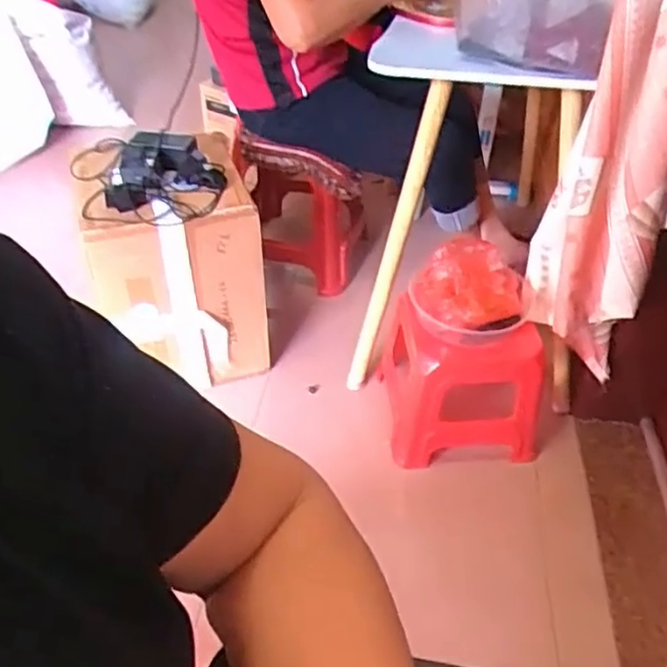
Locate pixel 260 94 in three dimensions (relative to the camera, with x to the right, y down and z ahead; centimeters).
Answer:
(-15.7, -51.4, 144.6)

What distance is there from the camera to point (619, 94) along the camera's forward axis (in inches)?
38.72

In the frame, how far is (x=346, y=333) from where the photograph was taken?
1578 mm

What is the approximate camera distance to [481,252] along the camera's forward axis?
4.139 feet

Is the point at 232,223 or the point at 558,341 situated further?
the point at 558,341

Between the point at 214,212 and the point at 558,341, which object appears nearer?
the point at 214,212

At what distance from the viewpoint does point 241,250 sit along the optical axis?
1.309 meters

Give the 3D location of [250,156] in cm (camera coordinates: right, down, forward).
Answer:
(-19.4, -41.5, 157.1)

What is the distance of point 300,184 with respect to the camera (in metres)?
1.886

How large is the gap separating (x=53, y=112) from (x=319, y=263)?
121.9 cm

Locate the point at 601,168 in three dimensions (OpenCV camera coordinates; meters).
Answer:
(0.411, -0.253, 1.028)

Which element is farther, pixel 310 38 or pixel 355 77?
pixel 355 77

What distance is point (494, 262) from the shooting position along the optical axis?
1.263 m

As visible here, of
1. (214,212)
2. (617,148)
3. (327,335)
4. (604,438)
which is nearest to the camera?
(617,148)

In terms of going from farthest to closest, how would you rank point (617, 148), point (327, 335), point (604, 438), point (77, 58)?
point (77, 58), point (327, 335), point (604, 438), point (617, 148)

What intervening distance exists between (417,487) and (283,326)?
0.530 meters

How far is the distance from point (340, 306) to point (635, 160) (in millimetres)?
830

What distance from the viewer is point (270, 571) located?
1.067ft

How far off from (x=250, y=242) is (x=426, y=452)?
1.760 feet

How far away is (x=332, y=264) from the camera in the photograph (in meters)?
1.739

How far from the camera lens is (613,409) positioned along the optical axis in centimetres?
138.7

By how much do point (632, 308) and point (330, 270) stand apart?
82.3 centimetres

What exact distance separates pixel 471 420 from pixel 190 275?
0.616 meters
